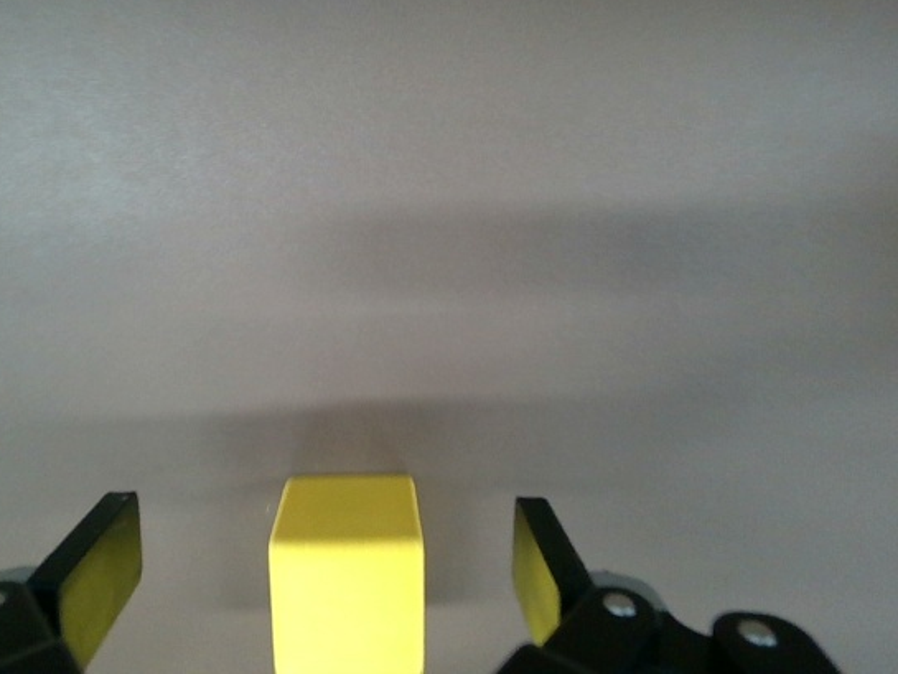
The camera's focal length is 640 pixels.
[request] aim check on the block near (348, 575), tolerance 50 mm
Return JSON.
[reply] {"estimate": true}
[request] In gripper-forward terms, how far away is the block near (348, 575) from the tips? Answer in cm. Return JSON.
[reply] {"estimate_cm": 3}
